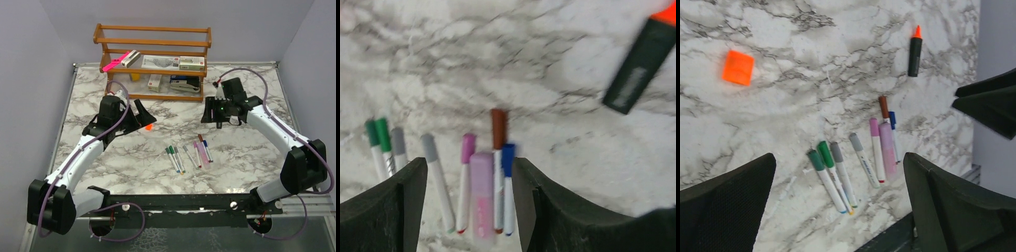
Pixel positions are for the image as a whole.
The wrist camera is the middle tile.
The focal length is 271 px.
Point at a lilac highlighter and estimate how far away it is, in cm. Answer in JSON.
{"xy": [482, 192], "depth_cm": 28.2}
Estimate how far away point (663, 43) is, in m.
0.19
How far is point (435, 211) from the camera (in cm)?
33.4
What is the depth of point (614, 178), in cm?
24.8
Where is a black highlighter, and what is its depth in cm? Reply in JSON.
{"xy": [646, 58], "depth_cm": 20.2}
